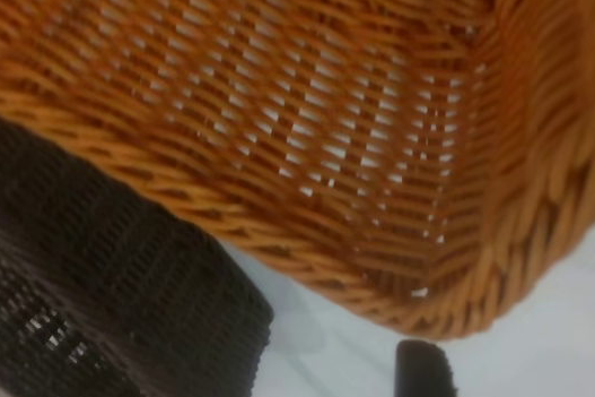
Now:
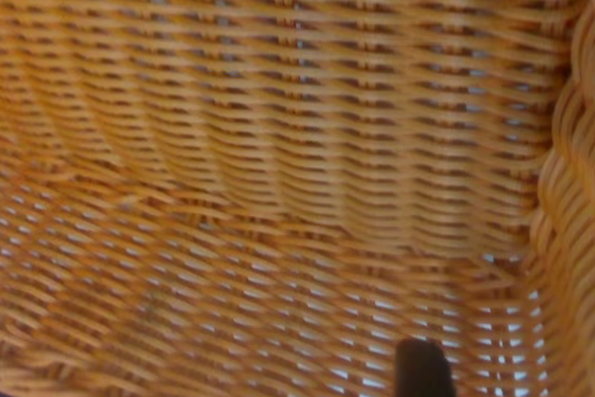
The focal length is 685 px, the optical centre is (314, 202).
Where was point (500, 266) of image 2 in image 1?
[455, 35]
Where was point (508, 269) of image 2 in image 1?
[462, 40]
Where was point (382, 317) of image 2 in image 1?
[324, 67]
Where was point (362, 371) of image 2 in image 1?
[294, 117]
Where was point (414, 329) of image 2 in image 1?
[355, 86]
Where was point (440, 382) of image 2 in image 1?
on the gripper
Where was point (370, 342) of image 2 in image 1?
[308, 90]
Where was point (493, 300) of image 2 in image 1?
[440, 69]
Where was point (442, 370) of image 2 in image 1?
on the gripper
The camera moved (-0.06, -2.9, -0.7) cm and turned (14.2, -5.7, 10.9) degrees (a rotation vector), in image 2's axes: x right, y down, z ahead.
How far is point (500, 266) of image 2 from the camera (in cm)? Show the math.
Match in image 1: (455, 35)
Lens distortion: small
With the camera's turn undone = (455, 35) rotated by (-14.2, 5.7, -10.9) degrees = (503, 176)
Disparity in y = 176 - 266 = -90 px
Pixels from centre = 176 - 202 = -26 px
Depth = (focal length * move down - pixels from centre * move ahead) / disparity = (685 * (-2.9) - (-26) * (-0.7)) / (-90) = (-1986.5 - 18.2) / (-90) = -2004.7 / (-90) = 22.3 cm
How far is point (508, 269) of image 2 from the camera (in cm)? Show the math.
Match in image 1: (462, 40)
Lens distortion: small
With the camera's turn undone = (462, 40) rotated by (-14.2, 5.7, -10.9) degrees = (512, 179)
Disparity in y = 179 - 269 = -90 px
Pixels from centre = 179 - 202 = -23 px
Depth = (focal length * move down - pixels from centre * move ahead) / disparity = (685 * (-2.9) - (-23) * (-0.7)) / (-90) = (-1986.5 - 16.1) / (-90) = -2002.6 / (-90) = 22.3 cm
